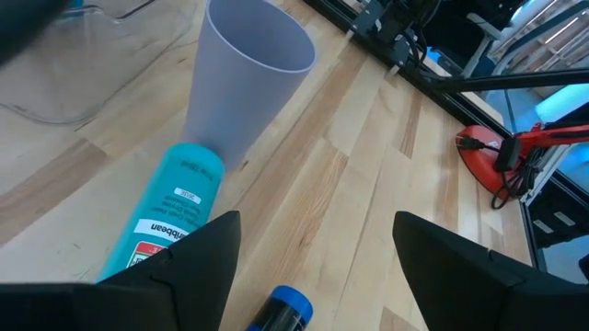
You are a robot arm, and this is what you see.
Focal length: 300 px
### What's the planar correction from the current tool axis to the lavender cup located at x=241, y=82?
left by 1.7 in and up by 1.7 in

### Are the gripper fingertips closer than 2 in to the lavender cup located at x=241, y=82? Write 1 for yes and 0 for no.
0

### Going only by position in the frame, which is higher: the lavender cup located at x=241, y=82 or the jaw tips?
the lavender cup located at x=241, y=82

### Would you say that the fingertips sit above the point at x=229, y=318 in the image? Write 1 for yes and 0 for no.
1

